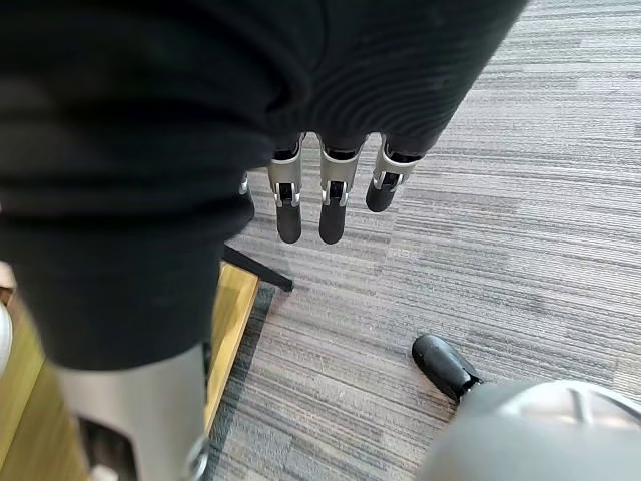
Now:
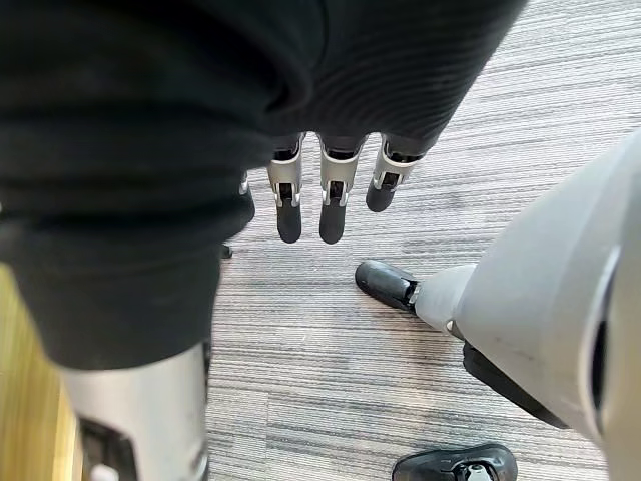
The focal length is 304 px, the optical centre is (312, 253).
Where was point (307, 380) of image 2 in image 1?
[335, 439]
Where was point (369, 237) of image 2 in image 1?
[433, 314]
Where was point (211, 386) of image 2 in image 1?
[239, 410]
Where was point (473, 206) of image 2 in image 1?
[555, 316]
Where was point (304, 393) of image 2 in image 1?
[329, 451]
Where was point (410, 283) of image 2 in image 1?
[470, 377]
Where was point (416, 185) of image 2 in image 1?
[497, 276]
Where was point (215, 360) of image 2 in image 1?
[251, 386]
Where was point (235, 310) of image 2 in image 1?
[282, 343]
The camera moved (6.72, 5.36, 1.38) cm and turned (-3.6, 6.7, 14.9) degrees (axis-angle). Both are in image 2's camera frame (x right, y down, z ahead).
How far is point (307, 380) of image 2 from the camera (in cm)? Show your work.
Match in image 1: (335, 439)
Lens distortion: small
With the camera's turn undone = (335, 439) rotated by (3.6, -6.7, -14.9) degrees = (342, 405)
Parallax in x = 342 - 307 = 35 px
Pixels from centre = 342 - 312 = 30 px
Depth = (focal length * move right - pixels from centre * move ahead) / parallax = (304 * 6.72 - 30 * 1.38) / 35 = (2042.88 - 41.4) / 35 = 2001.48 / 35 = 57.2 cm
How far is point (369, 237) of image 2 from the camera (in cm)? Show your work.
Match in image 1: (433, 314)
Lens distortion: small
With the camera's turn undone = (433, 314) rotated by (3.6, -6.7, -14.9) degrees = (402, 266)
Parallax in x = 402 - 369 = 33 px
Pixels from centre = 402 - 312 = 90 px
Depth = (focal length * move right - pixels from centre * move ahead) / parallax = (304 * 6.72 - 90 * 1.38) / 33 = (2042.88 - 124.2) / 33 = 1918.68 / 33 = 58.1 cm
